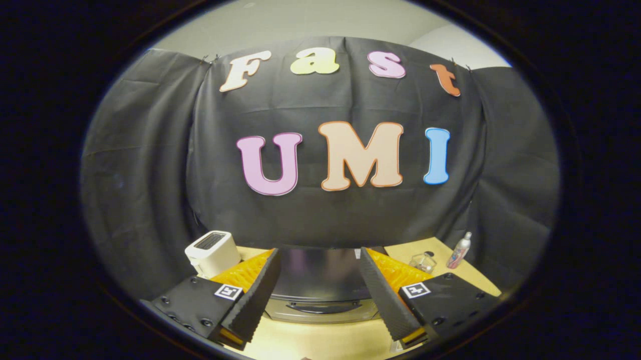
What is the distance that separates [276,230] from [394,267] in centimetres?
72.0

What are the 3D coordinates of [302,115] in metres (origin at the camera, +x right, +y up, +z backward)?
(-0.088, 0.340, -0.617)

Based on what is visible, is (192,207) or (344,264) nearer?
(344,264)

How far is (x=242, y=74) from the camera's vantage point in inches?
22.47

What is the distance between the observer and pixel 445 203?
2.263 feet

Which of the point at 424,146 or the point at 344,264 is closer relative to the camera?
the point at 344,264

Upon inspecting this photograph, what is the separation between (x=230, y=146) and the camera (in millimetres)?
653

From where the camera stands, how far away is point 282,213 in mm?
720

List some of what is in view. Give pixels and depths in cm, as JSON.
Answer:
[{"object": "toaster oven", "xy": [320, 290], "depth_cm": 27.9}]

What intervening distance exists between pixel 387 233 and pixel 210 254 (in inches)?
30.15

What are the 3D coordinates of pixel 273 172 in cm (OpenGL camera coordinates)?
(-21.8, 7.1, -67.8)

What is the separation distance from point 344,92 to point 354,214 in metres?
0.621

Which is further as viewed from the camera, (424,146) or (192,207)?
(192,207)

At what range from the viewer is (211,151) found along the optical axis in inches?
25.82

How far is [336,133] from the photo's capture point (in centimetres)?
62.4

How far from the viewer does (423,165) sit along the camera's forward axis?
25.73 inches

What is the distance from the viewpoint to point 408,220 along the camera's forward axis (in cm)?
71.8

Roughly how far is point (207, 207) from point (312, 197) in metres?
0.587
